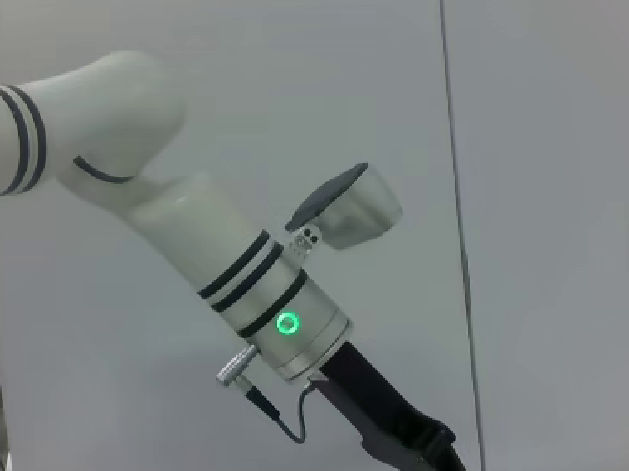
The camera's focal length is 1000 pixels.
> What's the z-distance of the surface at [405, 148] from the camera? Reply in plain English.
From where the picture was taken, the surface at [405, 148] is about 866 mm away.
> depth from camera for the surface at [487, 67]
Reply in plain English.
The surface at [487, 67] appears at a camera distance of 873 mm.
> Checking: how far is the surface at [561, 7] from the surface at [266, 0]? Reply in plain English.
A straight line from the surface at [561, 7] to the surface at [266, 0] would be 254 mm long.
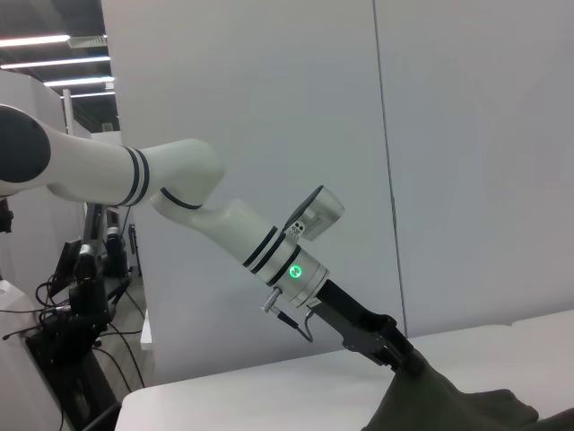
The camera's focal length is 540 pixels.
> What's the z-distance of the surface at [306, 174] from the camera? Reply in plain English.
From where the picture was taken, the surface at [306, 174] is about 847 mm away.
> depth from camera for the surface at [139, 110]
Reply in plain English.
The surface at [139, 110] appears at a camera distance of 796 mm.
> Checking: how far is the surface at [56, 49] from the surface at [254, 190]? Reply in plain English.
A straight line from the surface at [56, 49] to the surface at [254, 190] would be 5539 mm long.
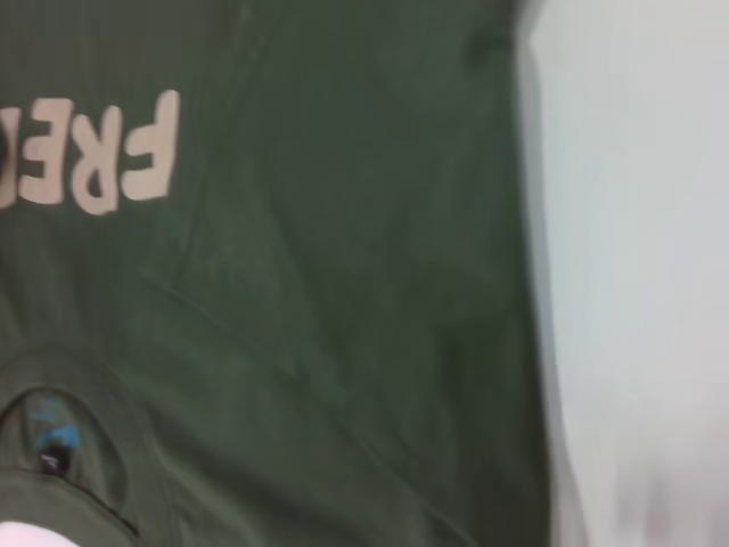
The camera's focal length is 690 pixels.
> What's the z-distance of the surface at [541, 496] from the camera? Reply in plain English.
From where the picture was taken, the surface at [541, 496] is about 222 mm away.
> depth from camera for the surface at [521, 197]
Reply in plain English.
The surface at [521, 197] appears at a camera distance of 227 mm.
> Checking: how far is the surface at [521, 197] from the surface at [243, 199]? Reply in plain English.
A straight line from the surface at [521, 197] to the surface at [243, 199] would be 121 mm long.
